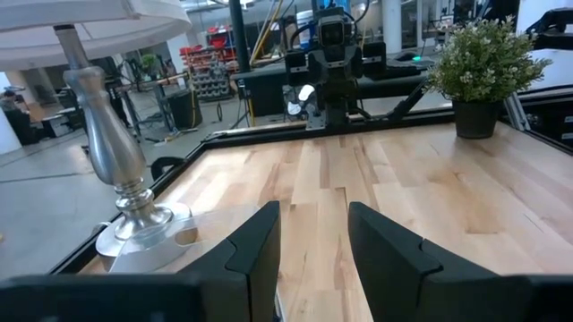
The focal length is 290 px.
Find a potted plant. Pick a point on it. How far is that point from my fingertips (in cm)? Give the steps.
Where the fingertips would meet: pixel (316, 214), depth ≈ 11.0 cm
Potted plant: pixel (486, 68), depth ≈ 50.6 cm
Ahead = object depth - fingertip depth = 50.6 - 11.0 = 39.6 cm
Right of the fingertips ≈ 33.8 cm
Down from the fingertips ≈ -18.7 cm
Straight-line distance = √(ahead² + right² + down²) = √(39.6² + 33.8² + (-18.7)²) = 55.3 cm
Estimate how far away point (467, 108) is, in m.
0.556
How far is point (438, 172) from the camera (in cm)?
47.1
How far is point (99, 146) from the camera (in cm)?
34.3
